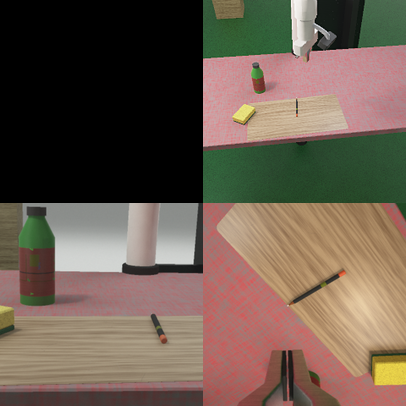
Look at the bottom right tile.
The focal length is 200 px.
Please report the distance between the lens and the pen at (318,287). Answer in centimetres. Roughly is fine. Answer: About 36cm
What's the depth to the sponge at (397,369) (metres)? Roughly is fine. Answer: About 0.40m
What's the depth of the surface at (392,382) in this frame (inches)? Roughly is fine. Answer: About 16in
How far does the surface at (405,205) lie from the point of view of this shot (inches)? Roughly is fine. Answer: About 41in
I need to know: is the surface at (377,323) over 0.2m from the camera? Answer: Yes
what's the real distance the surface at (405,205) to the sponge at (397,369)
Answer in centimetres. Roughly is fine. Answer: About 95cm
